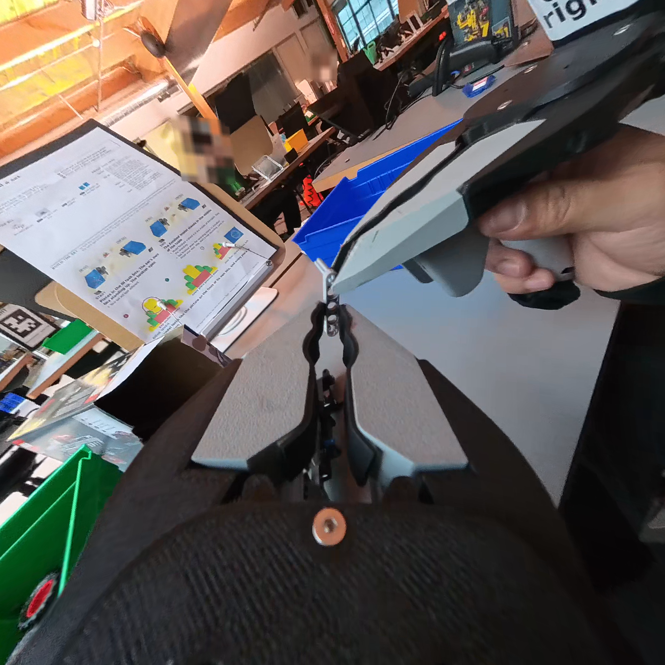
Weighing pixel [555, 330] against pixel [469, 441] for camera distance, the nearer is pixel [469, 441].
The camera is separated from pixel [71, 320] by 151.4 cm.
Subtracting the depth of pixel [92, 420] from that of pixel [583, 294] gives -9.1 cm.
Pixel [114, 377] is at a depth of 33.3 cm.
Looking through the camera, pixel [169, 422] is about 7.4 cm away.
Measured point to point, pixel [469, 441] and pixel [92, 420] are 42.4 cm apart.
